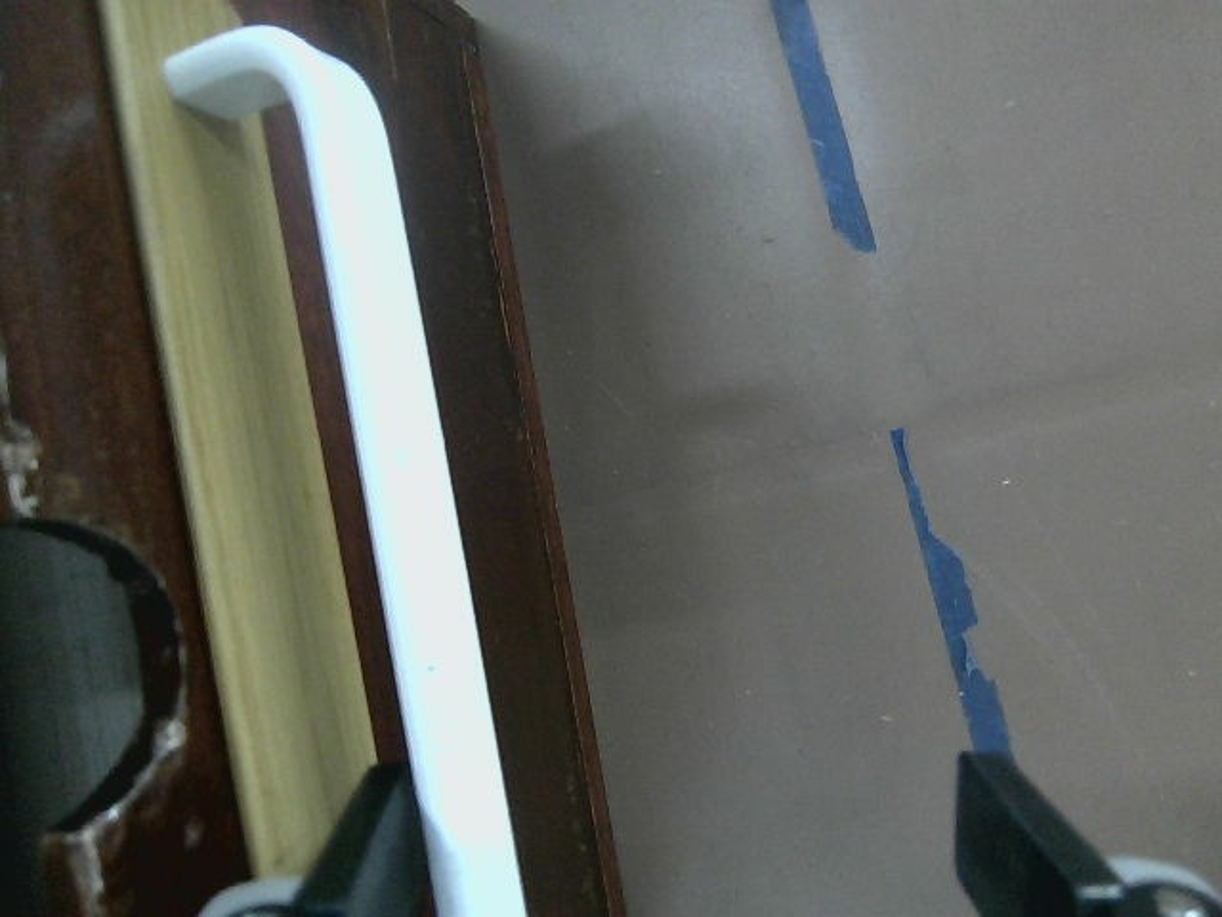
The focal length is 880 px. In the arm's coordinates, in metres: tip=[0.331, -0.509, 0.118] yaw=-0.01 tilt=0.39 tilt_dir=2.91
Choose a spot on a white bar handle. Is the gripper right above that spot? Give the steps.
White bar handle: at (401, 535)
Where the gripper would land: (801, 643)
Offset right in the image ~ -0.026 m
Offset up in the image ~ 0.049 m
Image right, in the arm's axes = (cos(yaw), sin(yaw)) = (cos(-0.01), sin(-0.01)) = (1.000, -0.010)
Image up, in the arm's axes = (-sin(yaw), cos(yaw)) = (0.010, 1.000)
Move = offset right * image right + offset up * image up = -0.026 * (1.000, -0.010) + 0.049 * (0.010, 1.000) = (-0.026, 0.049) m
New position = tip + move = (0.331, -0.509) + (-0.026, 0.049) = (0.305, -0.460) m
Distance to move = sqrt((-0.026)**2 + 0.049**2) = 0.055 m
Lined up (within 0.02 m)? 0.055 >= 0.02, so no
